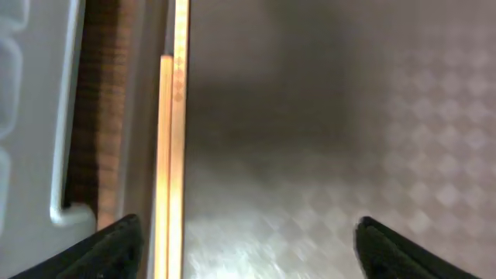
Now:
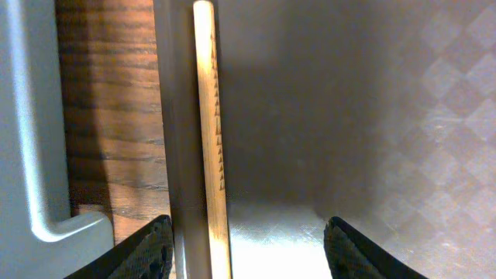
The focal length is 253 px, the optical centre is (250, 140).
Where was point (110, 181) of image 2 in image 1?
[101, 186]
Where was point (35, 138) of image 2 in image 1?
[62, 148]
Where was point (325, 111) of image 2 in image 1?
[261, 149]
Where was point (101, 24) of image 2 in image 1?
[113, 73]
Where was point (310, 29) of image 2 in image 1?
[255, 94]
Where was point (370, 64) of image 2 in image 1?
[292, 121]
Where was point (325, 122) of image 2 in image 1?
[261, 156]
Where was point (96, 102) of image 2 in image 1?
[99, 127]
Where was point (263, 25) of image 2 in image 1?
[225, 88]
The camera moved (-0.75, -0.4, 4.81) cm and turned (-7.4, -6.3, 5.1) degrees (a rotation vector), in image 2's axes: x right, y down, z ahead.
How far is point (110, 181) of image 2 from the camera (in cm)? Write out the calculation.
In image 1: (101, 186)
Lens distortion: small
Without the rotation = (101, 186) rotated by (7.4, 6.3, -5.1) degrees = (141, 162)
Disparity in x = 141 − 110 = 31 px
Pixels from centre = 141 − 250 = -109 px
Depth = (focal length × move right − pixels from centre × move ahead) / disparity = (253 × (-0.75) − (-109) × 4.81) / 31 = (-189.75 − (-524.29)) / 31 = 334.54 / 31 = 10.8 cm
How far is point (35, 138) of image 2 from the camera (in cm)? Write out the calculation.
In image 1: (62, 148)
Lens distortion: small
Without the rotation = (62, 148) rotated by (7.4, 6.3, -5.1) degrees = (102, 130)
Disparity in x = 102 − 35 = 67 px
Pixels from centre = 102 − 250 = -148 px
Depth = (focal length × move right − pixels from centre × move ahead) / disparity = (253 × (-0.75) − (-148) × 4.81) / 67 = (-189.75 − (-711.88)) / 67 = 522.13 / 67 = 7.8 cm
